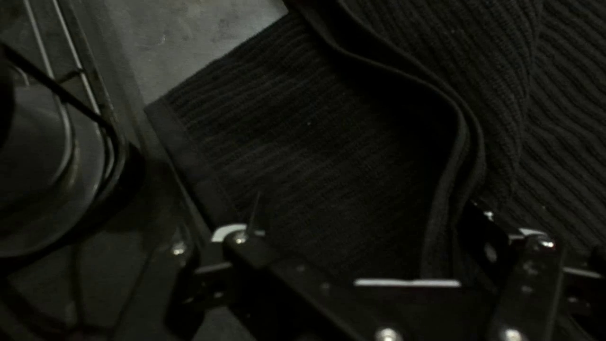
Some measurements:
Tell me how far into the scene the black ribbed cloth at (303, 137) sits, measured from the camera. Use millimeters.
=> 187 millimeters, roughly.
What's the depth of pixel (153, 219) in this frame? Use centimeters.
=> It's 21.0 centimeters away.
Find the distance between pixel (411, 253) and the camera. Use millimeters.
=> 168 millimeters.
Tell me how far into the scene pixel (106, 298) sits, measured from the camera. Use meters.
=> 0.203 meters or so.
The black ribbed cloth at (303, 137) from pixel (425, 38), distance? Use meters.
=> Around 0.081 meters.
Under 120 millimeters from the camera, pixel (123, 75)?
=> No.
